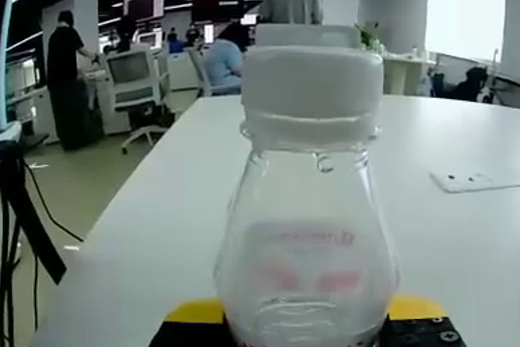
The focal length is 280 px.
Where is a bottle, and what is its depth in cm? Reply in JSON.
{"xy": [306, 276], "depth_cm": 6.6}
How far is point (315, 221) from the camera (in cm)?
6.5
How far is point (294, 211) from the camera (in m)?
0.065
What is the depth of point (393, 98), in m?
0.847
